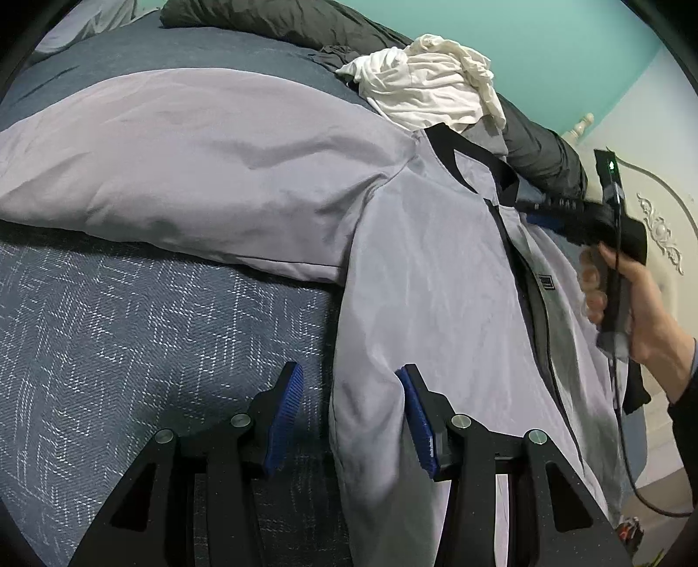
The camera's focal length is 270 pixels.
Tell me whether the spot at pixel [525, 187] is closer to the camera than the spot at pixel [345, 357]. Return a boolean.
false
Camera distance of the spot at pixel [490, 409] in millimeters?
about 144 mm
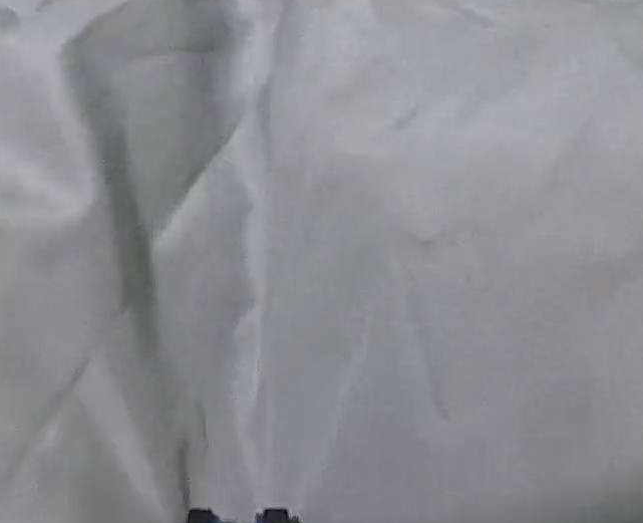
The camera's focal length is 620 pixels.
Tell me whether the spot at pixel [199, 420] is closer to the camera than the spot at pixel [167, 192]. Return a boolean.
true
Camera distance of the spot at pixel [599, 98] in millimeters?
about 135 mm
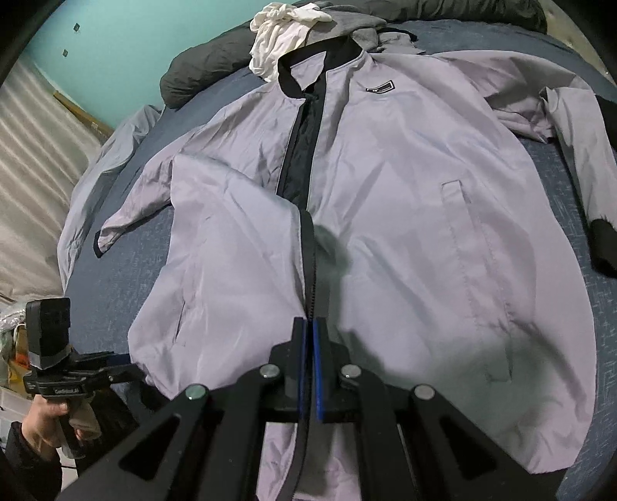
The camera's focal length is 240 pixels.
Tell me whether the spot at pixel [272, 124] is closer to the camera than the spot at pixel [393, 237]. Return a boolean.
false
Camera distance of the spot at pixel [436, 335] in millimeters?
about 119 mm
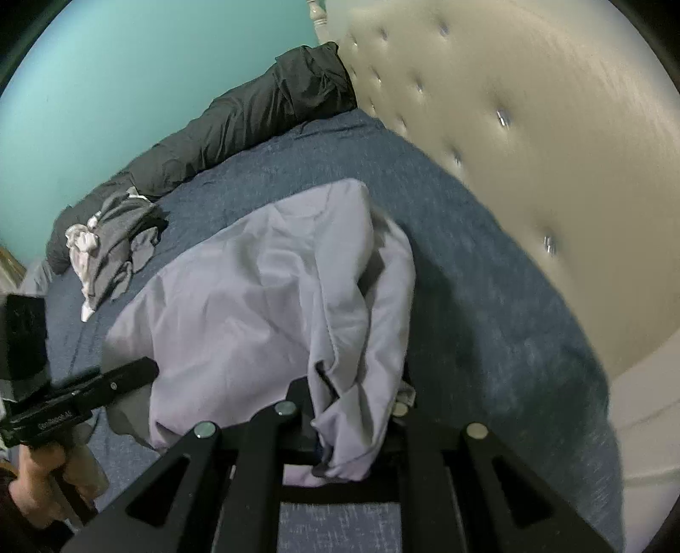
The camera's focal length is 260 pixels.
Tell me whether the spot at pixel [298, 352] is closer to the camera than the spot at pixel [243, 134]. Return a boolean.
true
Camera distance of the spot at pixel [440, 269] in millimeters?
about 263 mm
